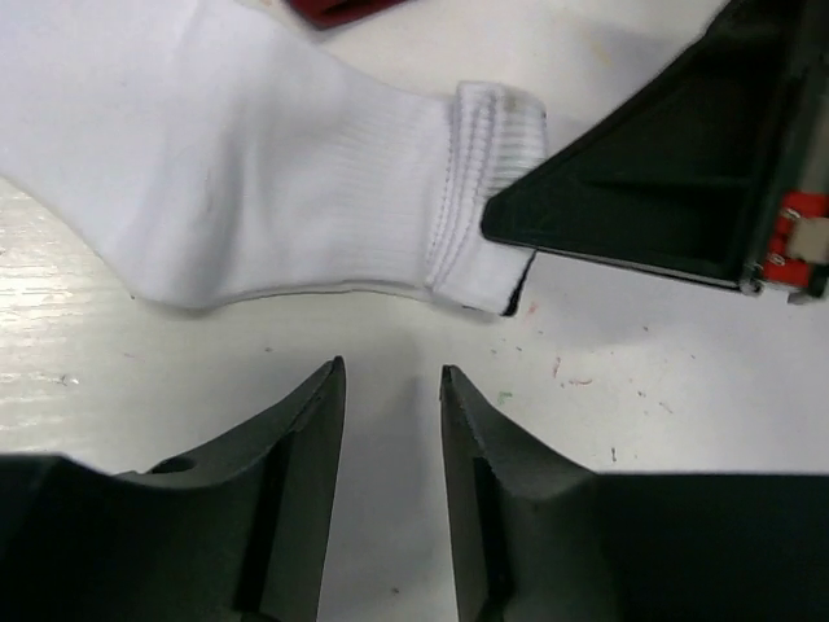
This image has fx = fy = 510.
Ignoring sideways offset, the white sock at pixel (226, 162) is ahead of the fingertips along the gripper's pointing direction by 1.6 in.
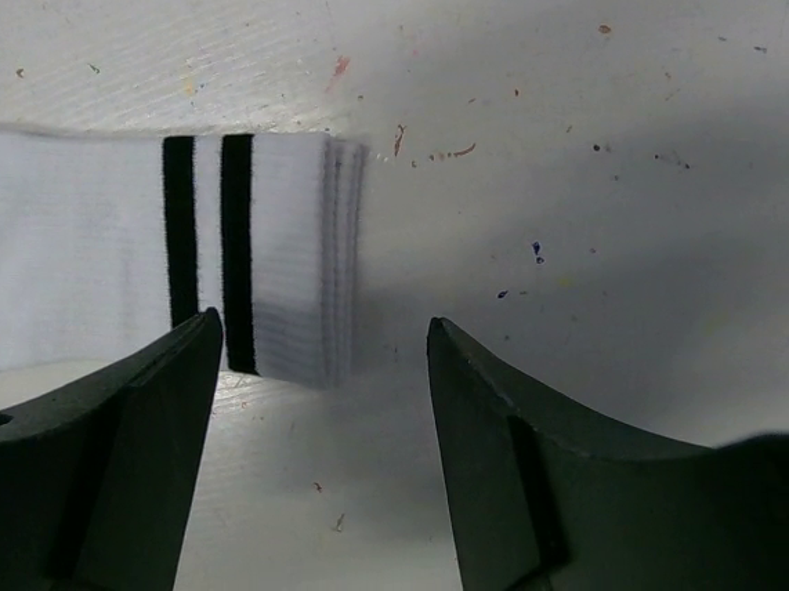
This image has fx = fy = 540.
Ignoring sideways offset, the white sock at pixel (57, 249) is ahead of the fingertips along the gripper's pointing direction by 1.4 in.
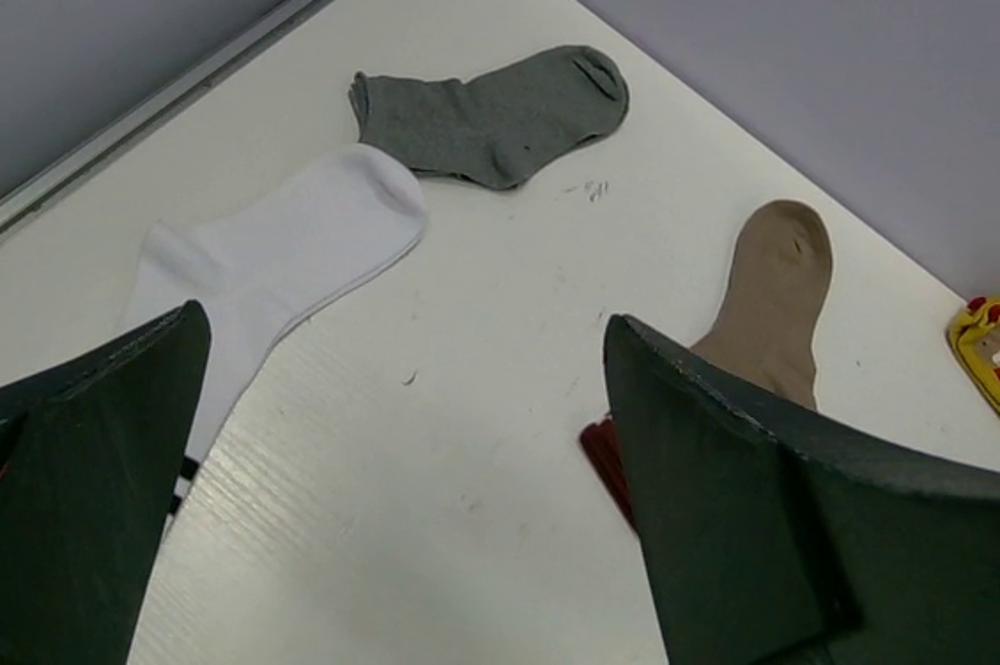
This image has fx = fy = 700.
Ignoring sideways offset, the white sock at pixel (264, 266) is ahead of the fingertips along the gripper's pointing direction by 6.6 in.
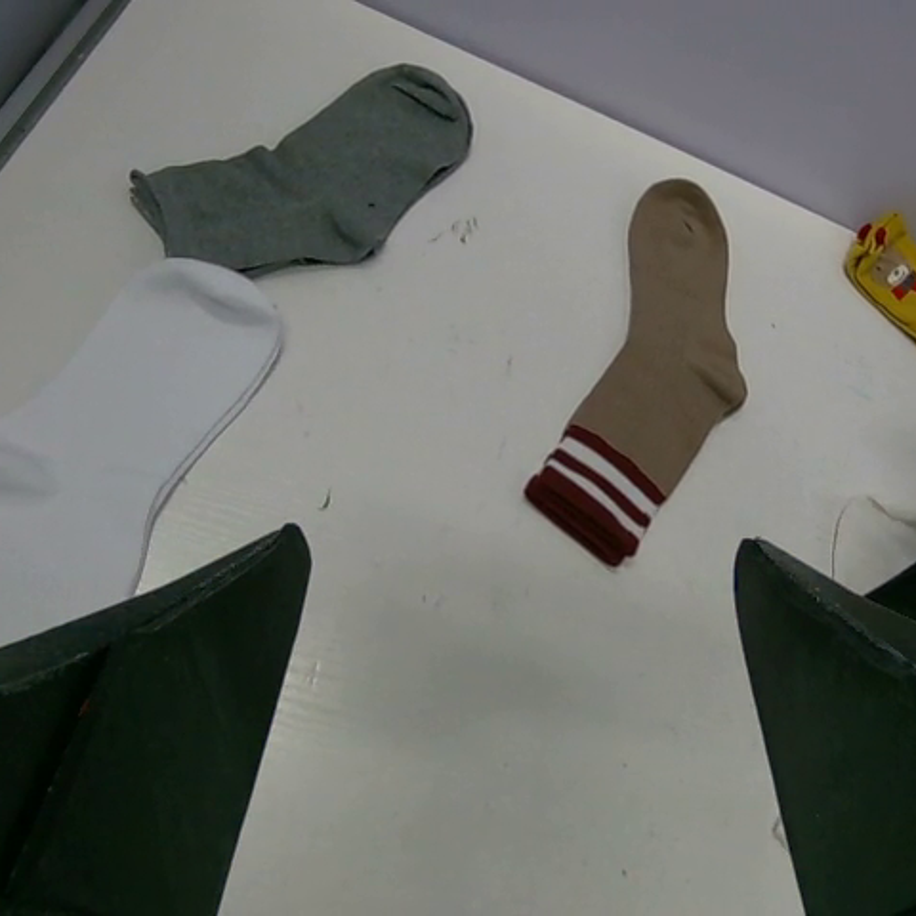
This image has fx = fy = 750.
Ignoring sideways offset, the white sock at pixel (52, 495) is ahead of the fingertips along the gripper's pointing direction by 4.9 in.
